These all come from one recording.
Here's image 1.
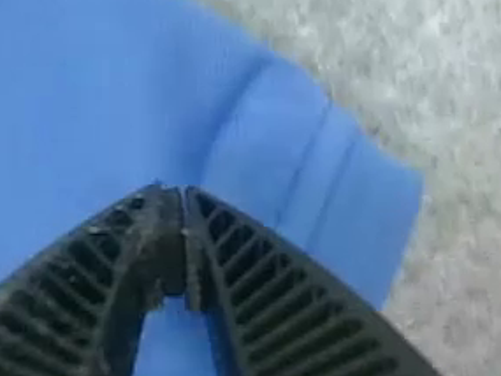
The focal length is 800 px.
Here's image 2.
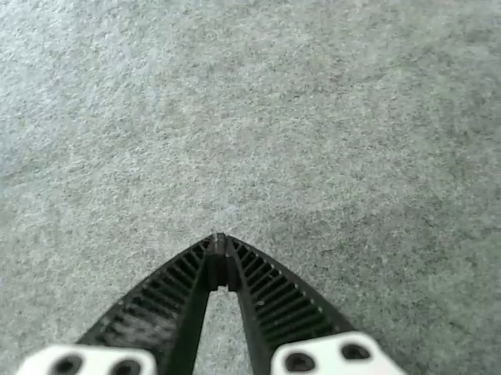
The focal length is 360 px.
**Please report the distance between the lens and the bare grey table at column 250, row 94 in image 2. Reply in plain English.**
In camera coordinates, the bare grey table at column 250, row 94 in image 2 has a depth of 19.2 cm.

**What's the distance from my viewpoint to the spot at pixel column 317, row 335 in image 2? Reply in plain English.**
The distance from the camera to the spot at pixel column 317, row 335 in image 2 is 8.2 cm.

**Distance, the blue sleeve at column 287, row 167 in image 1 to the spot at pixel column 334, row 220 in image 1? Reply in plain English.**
A string stretched from the blue sleeve at column 287, row 167 in image 1 to the spot at pixel column 334, row 220 in image 1 would measure 1.3 cm.

